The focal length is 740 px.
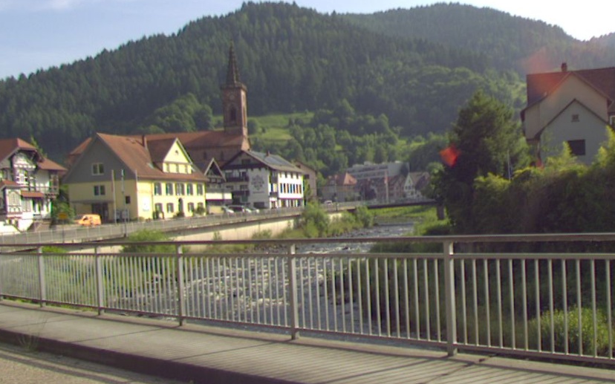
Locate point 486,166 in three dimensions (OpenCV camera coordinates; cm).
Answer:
(1271, -170, 5211)

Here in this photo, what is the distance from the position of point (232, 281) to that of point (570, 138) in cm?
5450

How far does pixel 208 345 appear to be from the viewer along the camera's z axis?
9.23 m

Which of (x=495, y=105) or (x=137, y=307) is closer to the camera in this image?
(x=137, y=307)

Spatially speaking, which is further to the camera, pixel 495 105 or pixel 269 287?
pixel 495 105

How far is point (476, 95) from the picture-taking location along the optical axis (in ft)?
180

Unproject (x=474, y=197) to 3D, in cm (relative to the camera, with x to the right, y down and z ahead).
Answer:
(1148, 37, 5010)

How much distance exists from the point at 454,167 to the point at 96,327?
145ft

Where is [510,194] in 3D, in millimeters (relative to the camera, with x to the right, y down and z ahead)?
(12469, 141, 44854)

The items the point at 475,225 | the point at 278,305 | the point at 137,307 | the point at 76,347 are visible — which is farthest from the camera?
the point at 475,225

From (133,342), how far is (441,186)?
47678 millimetres

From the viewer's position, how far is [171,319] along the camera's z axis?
1071 centimetres

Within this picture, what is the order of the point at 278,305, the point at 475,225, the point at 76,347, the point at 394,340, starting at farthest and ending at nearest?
the point at 475,225 > the point at 76,347 > the point at 278,305 > the point at 394,340

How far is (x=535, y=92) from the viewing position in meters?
73.0

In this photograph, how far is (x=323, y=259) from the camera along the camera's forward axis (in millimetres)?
8432

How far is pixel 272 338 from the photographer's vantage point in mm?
9326

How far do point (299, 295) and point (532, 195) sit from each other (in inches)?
1415

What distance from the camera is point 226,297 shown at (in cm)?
972

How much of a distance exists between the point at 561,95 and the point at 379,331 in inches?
2343

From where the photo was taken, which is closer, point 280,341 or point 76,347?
point 280,341

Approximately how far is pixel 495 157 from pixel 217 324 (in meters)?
44.6

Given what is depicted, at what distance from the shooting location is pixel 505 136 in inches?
2111

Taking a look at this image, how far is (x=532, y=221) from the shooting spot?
41.9 meters
